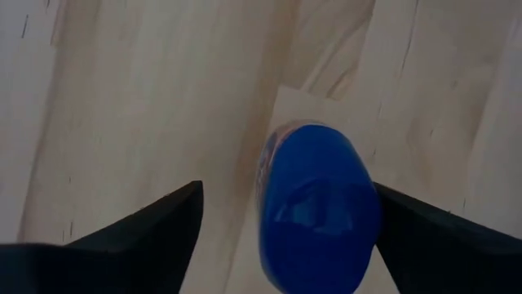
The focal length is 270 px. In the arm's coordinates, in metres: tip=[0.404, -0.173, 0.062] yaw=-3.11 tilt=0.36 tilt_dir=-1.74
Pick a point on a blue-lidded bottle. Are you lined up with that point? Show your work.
Blue-lidded bottle: pixel (318, 199)
Going straight down, the gripper lands at: (287, 195)
Offset right in the picture ≈ 0.007 m
Offset up in the picture ≈ 0.003 m
Picture right, in the arm's axes = (cos(yaw), sin(yaw)) = (cos(-3.11), sin(-3.11)) = (-1.000, -0.032)
Picture up, in the arm's axes = (-sin(yaw), cos(yaw)) = (0.032, -1.000)
Move = offset right · picture right + offset up · picture up = 0.007 · (-1.000, -0.032) + 0.003 · (0.032, -1.000) = (-0.007, -0.003) m
Target = tip + move = (0.404, -0.173) + (-0.007, -0.003) = (0.397, -0.176) m
Length of the move = √((-0.007)² + (-0.003)²) = 0.008 m
Lined up (within 0.02 m)? 0.008 < 0.02, so yes
